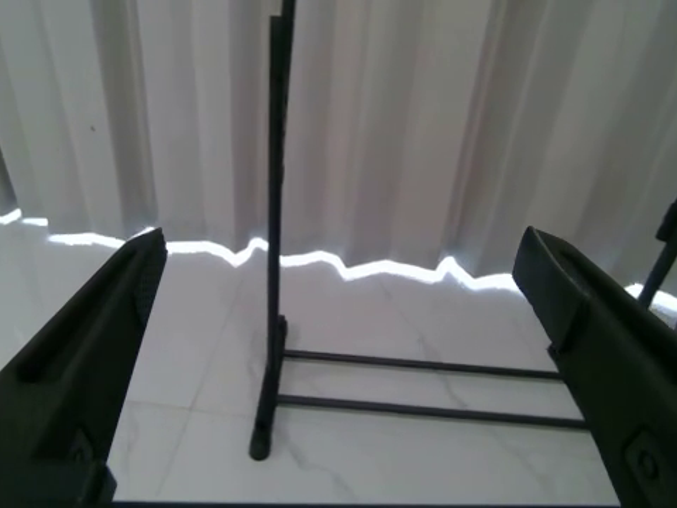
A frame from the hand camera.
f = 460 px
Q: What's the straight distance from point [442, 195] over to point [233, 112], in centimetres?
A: Around 60.5 cm.
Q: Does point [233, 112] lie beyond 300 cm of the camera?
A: No.
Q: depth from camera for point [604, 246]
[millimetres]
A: Around 1371 mm.
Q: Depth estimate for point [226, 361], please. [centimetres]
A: Around 107.7 cm.
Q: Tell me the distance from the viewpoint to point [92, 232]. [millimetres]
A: Around 1402 mm.
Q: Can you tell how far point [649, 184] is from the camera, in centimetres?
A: Around 125.7 cm.
